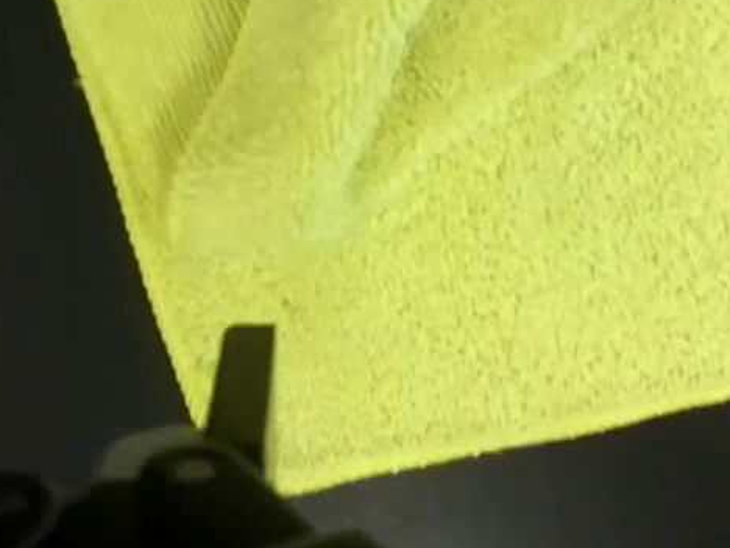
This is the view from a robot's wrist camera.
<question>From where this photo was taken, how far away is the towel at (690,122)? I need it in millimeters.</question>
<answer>244mm</answer>
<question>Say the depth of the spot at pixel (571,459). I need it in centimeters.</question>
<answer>27.2cm</answer>
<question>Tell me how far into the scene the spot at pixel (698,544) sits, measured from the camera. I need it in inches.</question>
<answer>11.1in</answer>
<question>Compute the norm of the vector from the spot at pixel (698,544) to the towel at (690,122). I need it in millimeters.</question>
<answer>105mm</answer>
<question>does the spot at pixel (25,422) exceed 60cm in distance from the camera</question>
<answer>no</answer>
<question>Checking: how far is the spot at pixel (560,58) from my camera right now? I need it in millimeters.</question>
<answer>235mm</answer>
